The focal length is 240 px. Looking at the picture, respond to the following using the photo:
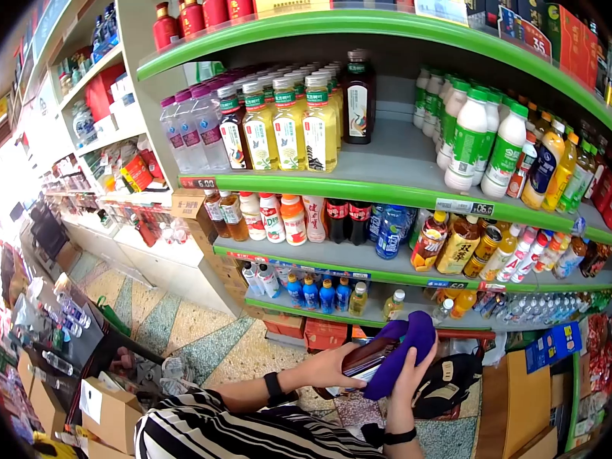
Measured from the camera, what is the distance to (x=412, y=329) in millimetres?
363

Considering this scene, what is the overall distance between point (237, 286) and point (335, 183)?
979 millimetres

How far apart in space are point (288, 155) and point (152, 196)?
86.5 centimetres

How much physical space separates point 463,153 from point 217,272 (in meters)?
1.23

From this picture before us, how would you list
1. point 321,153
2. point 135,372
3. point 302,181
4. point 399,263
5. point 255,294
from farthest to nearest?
point 135,372
point 255,294
point 399,263
point 302,181
point 321,153

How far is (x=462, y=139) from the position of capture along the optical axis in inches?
13.08

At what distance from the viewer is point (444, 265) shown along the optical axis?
22.54 inches

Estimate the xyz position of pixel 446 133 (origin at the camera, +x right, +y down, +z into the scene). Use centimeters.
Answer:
(29.8, -20.5, 40.6)

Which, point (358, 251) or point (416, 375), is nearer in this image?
point (416, 375)

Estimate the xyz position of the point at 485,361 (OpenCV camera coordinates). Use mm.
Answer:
(968, 715, 838)

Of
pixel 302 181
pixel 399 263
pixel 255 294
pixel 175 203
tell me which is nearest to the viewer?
pixel 302 181

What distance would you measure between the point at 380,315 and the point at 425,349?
548 mm

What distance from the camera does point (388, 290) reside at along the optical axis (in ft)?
2.82

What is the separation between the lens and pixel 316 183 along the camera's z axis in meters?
0.50

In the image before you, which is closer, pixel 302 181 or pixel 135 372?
pixel 302 181

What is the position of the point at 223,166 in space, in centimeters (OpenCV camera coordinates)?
(-19.8, -14.9, 52.6)

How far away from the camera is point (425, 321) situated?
37.9cm

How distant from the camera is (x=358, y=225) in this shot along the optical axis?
660 millimetres

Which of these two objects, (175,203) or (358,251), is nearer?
(358,251)

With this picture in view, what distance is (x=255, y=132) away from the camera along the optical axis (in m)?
0.44

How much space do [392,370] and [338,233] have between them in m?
0.43

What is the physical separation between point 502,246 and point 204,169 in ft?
2.62

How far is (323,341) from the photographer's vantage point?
1088 mm
